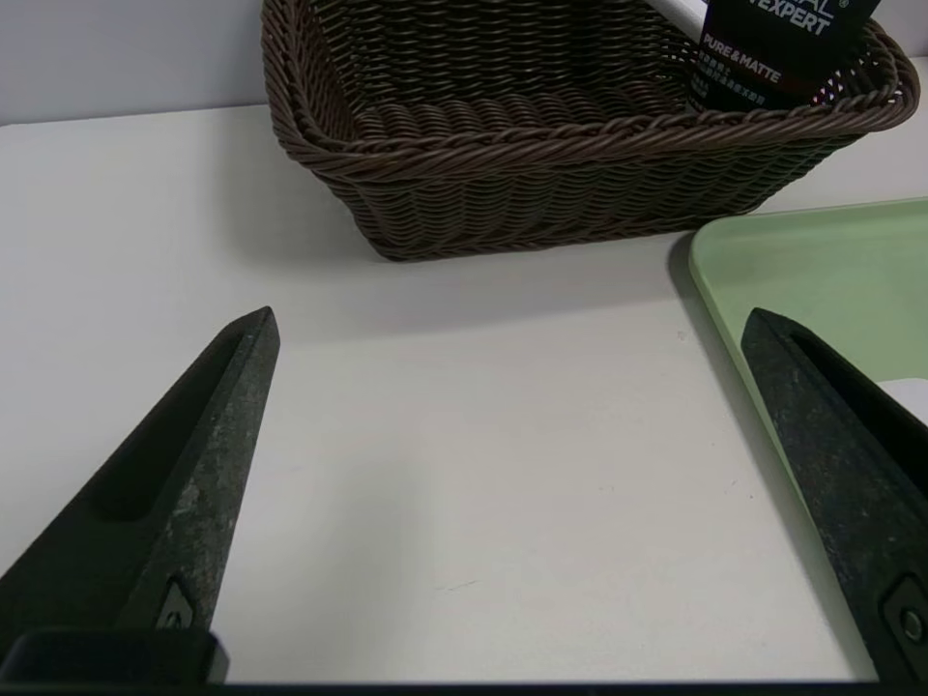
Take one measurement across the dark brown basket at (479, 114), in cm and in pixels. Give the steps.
True span ≈ 26.2 cm
Edge pixels: (275, 130), (881, 130)
Span in pixels = 881 - 275 = 606 px
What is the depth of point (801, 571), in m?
0.250
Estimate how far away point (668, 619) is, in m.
0.240
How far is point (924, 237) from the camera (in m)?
0.357
